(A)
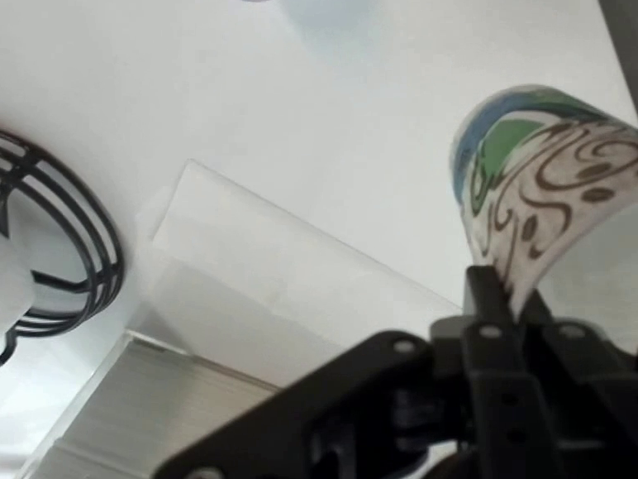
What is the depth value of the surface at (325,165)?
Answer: 14.2 inches
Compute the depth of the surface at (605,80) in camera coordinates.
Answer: 11.5 inches
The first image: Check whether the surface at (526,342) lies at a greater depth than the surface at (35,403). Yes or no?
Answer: no
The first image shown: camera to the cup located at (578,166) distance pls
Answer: 5.8 inches
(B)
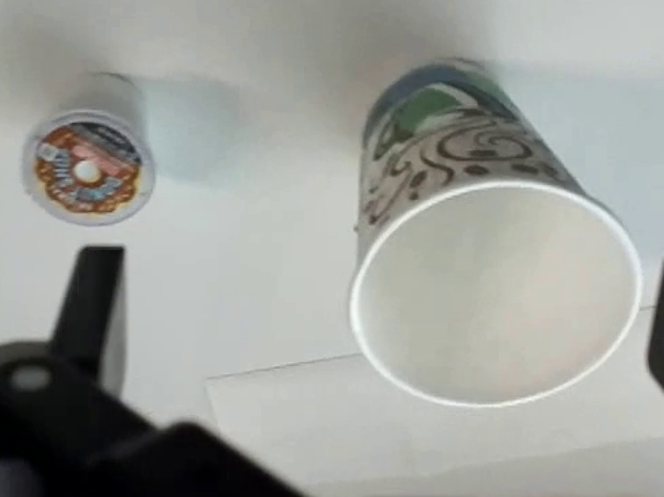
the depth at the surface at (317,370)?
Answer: 19.0 inches
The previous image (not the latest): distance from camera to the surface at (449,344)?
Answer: 5.1 inches
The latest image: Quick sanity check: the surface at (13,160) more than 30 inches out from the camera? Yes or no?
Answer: no
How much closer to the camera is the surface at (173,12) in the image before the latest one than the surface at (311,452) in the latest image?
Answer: 7.1 inches
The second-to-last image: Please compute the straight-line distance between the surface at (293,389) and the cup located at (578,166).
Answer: 3.6 inches
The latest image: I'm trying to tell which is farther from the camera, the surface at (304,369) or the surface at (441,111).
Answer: the surface at (304,369)
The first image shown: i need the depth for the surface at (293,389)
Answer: 4.2 inches
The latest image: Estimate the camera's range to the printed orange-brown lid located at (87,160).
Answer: 14.0 inches
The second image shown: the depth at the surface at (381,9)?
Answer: 14.9 inches
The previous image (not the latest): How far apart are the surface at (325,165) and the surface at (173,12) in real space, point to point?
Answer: 4.5 inches
